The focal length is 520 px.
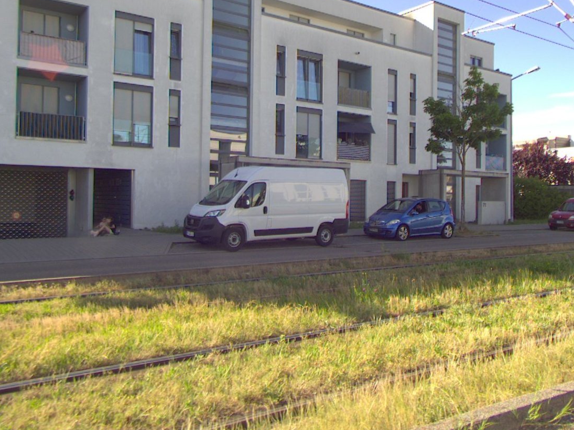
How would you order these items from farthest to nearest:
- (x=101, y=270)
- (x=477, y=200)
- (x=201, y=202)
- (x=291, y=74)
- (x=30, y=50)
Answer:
(x=477, y=200) > (x=291, y=74) > (x=30, y=50) > (x=201, y=202) > (x=101, y=270)

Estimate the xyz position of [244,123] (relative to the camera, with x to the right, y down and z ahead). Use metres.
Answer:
(-2.01, -4.19, 24.23)

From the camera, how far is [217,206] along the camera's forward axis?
1486 cm

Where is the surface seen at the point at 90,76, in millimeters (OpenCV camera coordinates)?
(-7749, -5258, 19881)

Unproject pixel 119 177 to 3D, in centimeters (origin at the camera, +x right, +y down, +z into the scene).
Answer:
(-731, -156, 2222)

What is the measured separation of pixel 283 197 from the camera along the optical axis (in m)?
16.0

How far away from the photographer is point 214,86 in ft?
76.6

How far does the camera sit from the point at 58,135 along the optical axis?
19.3m

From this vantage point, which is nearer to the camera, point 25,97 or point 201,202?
point 201,202

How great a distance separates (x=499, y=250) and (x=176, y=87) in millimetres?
14594

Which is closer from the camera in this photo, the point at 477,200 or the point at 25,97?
the point at 25,97

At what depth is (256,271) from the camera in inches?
381

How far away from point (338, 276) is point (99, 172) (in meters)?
18.6

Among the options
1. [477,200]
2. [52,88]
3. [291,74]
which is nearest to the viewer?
[52,88]

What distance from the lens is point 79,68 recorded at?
1963 centimetres

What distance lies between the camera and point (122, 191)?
21.9 meters

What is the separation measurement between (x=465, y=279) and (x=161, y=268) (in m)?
5.20

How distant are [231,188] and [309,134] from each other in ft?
41.0

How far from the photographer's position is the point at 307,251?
41.9ft

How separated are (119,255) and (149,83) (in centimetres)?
1118

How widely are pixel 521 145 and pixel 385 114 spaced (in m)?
26.0

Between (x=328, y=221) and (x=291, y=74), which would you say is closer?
(x=328, y=221)

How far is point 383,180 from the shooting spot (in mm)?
29751
